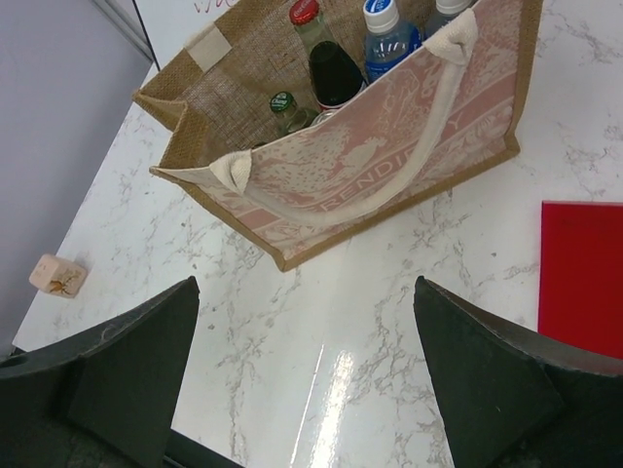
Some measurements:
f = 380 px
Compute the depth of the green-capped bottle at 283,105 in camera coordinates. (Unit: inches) approximately 16.0 in
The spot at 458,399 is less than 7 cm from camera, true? no
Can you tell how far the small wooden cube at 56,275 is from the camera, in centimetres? approximately 63.3 cm
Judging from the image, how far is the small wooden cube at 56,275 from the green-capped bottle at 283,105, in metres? approximately 0.501 m
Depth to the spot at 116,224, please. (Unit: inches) approximately 27.6 in
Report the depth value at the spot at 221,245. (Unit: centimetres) approximately 58.6 cm
